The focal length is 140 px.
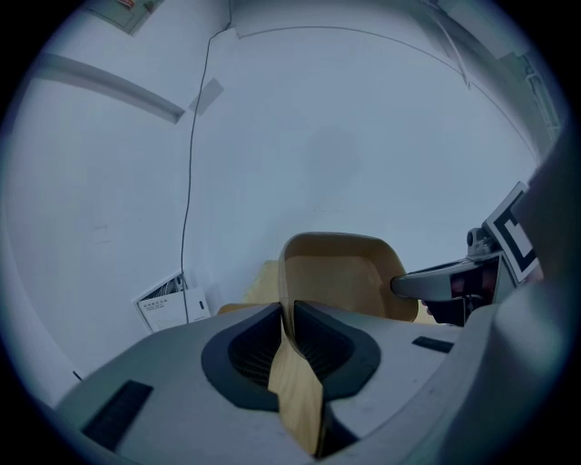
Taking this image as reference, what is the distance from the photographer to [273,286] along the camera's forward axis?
1.478 ft

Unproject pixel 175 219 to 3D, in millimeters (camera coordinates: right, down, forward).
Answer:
(-565, -67, 561)

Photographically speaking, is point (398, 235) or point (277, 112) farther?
point (398, 235)

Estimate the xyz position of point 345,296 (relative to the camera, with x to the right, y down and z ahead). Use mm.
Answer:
(68, 78, 152)

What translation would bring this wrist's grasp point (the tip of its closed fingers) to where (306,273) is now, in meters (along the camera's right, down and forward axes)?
(0.011, -0.007, 0.042)

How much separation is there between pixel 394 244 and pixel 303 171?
53.0 cm

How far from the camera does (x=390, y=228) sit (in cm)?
53.5

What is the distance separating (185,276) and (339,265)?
0.815m

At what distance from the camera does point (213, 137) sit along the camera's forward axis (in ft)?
1.738

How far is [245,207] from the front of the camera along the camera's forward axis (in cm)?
59.2

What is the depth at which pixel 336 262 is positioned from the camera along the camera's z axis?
0.541 feet

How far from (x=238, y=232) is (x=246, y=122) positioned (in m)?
0.512

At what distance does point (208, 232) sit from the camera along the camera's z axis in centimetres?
64.0

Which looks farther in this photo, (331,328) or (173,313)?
(173,313)

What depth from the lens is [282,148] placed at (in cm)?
51.9

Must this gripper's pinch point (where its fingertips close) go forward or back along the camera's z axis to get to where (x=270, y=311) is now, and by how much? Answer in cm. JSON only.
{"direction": "back", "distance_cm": 2.1}

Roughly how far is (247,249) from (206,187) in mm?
364

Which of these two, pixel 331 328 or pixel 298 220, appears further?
pixel 298 220

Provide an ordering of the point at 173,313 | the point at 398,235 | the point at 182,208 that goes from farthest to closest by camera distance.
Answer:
the point at 182,208 → the point at 398,235 → the point at 173,313

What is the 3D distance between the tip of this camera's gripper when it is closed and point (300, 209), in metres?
0.485

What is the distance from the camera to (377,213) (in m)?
0.530

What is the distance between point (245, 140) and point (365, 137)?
0.516m

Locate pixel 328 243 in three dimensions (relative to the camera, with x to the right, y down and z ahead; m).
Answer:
(0.046, 0.013, 0.160)

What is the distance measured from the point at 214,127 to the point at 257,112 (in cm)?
22.2

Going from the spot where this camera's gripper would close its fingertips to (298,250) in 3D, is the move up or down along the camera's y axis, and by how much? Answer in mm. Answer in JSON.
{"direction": "up", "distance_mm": 33}

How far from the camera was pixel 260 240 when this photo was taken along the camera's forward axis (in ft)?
2.027

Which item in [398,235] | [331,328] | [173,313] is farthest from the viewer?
[398,235]
